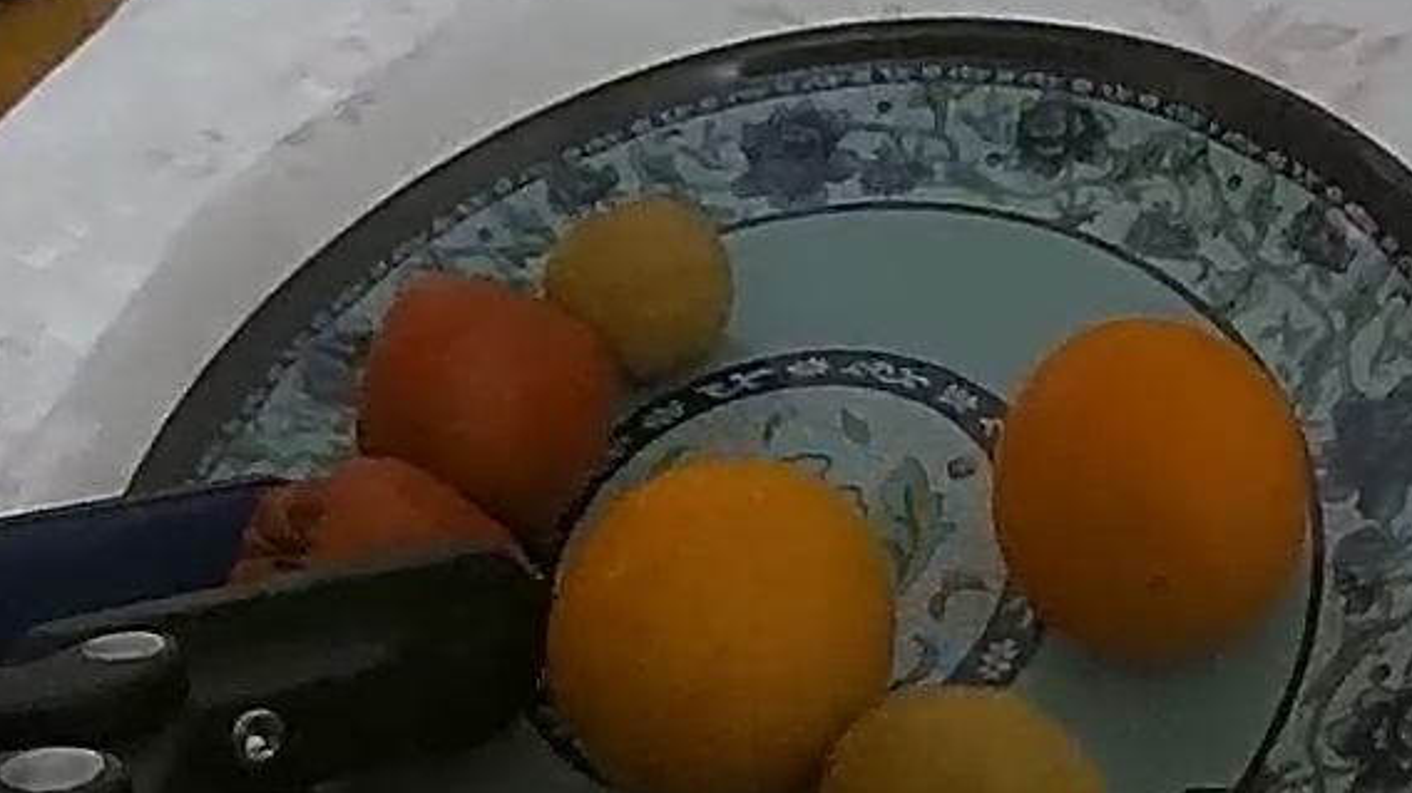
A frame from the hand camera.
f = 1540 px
1. Keeping the camera still, which direction would the red fruit at (485, 391) have to move to be centred left-to-right in the image? Answer left or right.
Right.
2. The red fruit at (485, 391) is the destination. Which way should the blue floral plate at (928, 200) be pushed: left or right?
Left.
3. Check this for me: is the orange at (1149, 468) wider than 2 cm? (yes/no)
Yes.
4. The orange at (1149, 468) is the goal; which way does the blue floral plate at (928, 200) move relative to the camera: farther or closer?
Closer.
